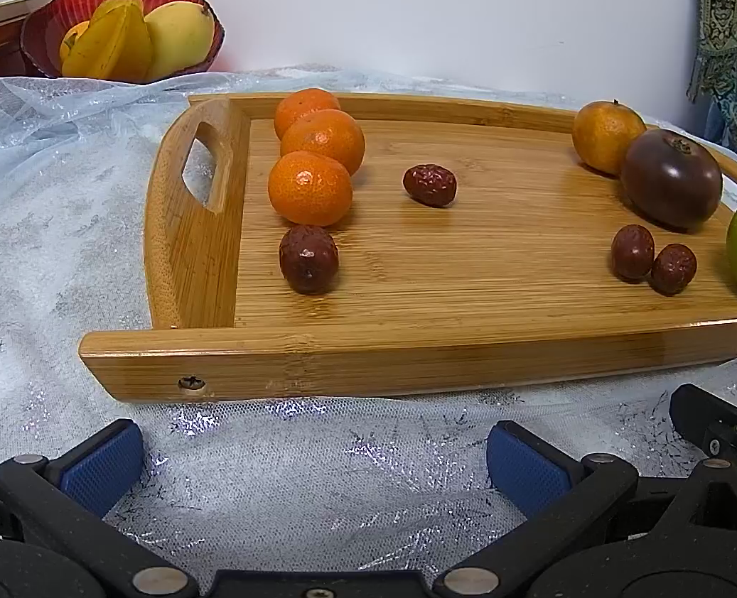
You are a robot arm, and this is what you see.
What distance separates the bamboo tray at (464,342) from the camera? 153mm
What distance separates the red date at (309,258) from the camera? 185mm
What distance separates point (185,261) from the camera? 172mm
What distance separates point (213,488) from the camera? 136mm
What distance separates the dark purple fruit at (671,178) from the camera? 252mm
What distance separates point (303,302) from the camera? 190mm
